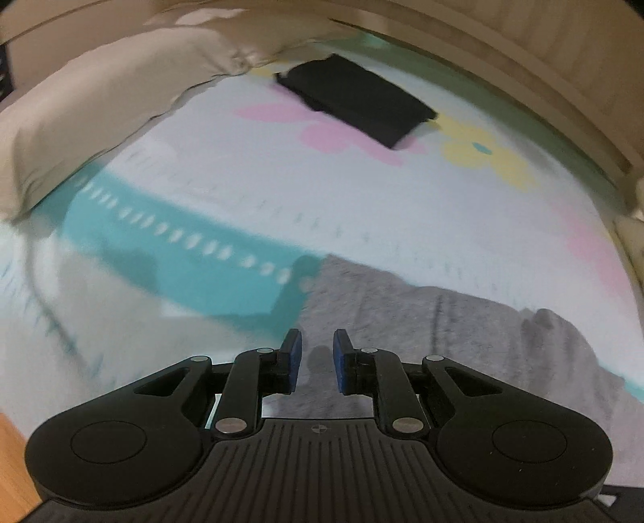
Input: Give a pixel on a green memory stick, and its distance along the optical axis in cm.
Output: I don't see a green memory stick.
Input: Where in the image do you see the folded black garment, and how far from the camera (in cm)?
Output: x=358, y=99, 44.1 centimetres
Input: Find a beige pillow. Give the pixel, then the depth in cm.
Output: x=89, y=121, 25.7 centimetres
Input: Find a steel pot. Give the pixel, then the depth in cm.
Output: I don't see any steel pot in this image.
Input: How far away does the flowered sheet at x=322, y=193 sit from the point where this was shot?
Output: Its depth is about 32.7 centimetres.
